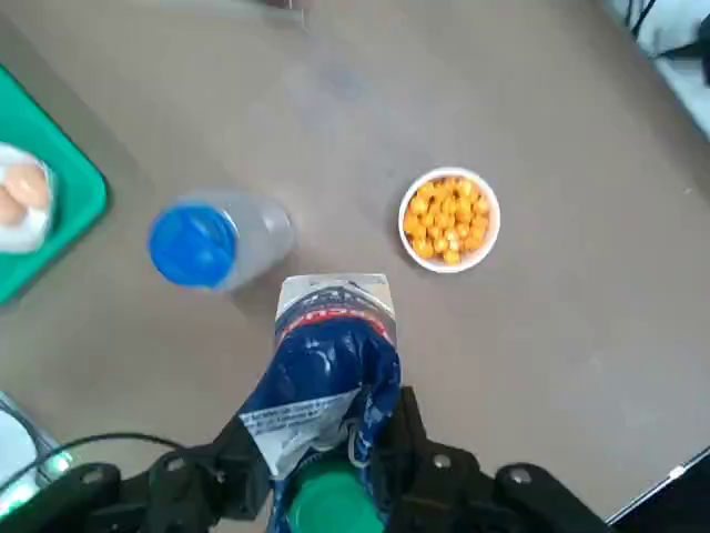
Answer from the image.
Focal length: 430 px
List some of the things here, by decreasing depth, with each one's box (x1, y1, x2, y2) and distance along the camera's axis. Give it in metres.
- green tray: [0, 66, 106, 305], 0.538 m
- white egg bowl: [0, 142, 55, 253], 0.516 m
- brown egg: [0, 185, 27, 227], 0.503 m
- brown egg: [4, 163, 51, 209], 0.502 m
- clear bottle with blue cap: [148, 190, 295, 292], 0.309 m

